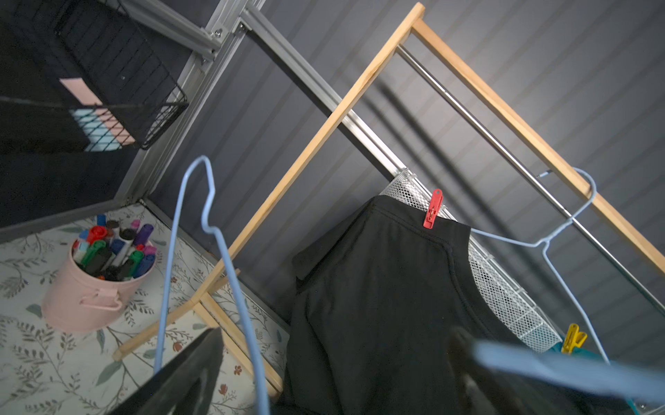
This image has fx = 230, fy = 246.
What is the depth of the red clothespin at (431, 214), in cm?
32.2
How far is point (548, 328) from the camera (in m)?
0.397
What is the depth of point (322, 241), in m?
0.416
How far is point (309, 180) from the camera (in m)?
0.516
